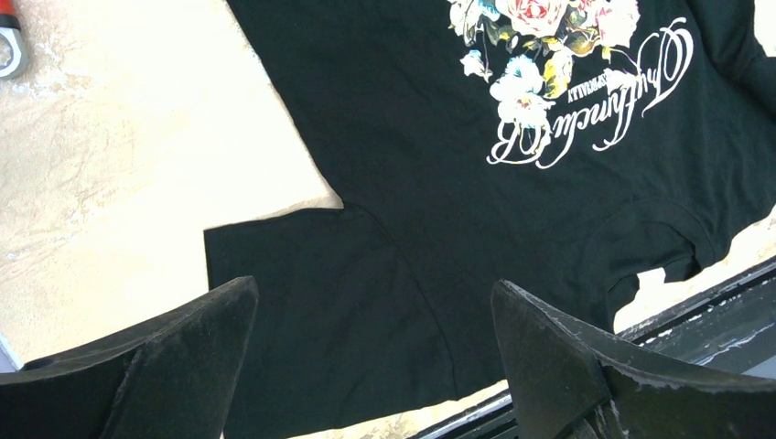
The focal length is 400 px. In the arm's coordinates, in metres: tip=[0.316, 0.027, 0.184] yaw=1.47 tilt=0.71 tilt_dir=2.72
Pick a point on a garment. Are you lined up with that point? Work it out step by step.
Garment: pixel (556, 166)
Going straight down, the gripper lands at: (326, 217)
Gap right in the picture ≈ 0.211 m
Gap up in the picture ≈ 0.037 m
Picture right, in the arm's axes = (cos(yaw), sin(yaw)) = (cos(1.47), sin(1.47)) = (0.101, 0.995)
Picture up, in the arm's axes = (-sin(yaw), cos(yaw)) = (-0.995, 0.101)
Move = gap right × picture right + gap up × picture up = 0.211 × (0.101, 0.995) + 0.037 × (-0.995, 0.101) = (-0.016, 0.214) m
New position = tip + move = (0.316, 0.027) + (-0.016, 0.214) = (0.300, 0.241) m
Length of the move = √((-0.016)² + 0.214²) = 0.215 m
Lined up (within 0.02 m)? 0.215 ≥ 0.02, so no
